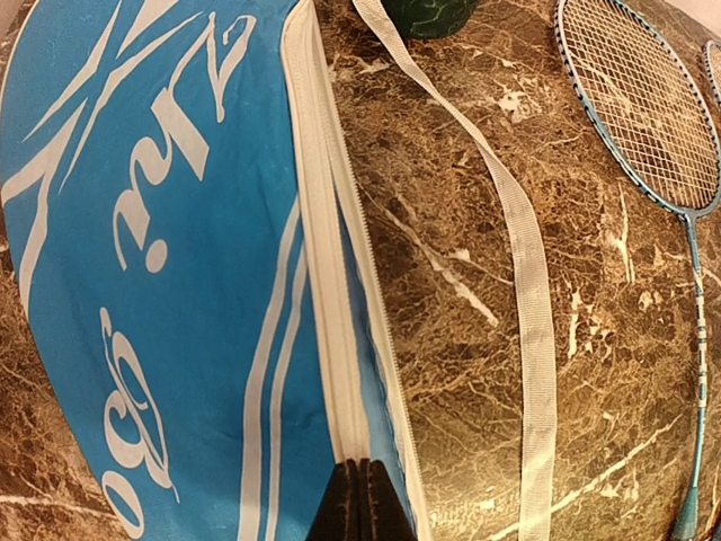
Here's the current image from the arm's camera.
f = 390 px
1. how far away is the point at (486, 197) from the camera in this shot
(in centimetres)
Approximately 20.5 cm.
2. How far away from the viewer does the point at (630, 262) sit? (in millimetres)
212 mm, roughly.
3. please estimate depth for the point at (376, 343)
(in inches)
It's 7.2 in away.
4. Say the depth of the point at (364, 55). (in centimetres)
The point at (364, 55) sits about 21.2 cm away.
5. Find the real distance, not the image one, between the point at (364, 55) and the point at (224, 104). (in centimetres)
Close to 9.0 cm.
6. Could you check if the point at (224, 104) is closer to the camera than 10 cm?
no
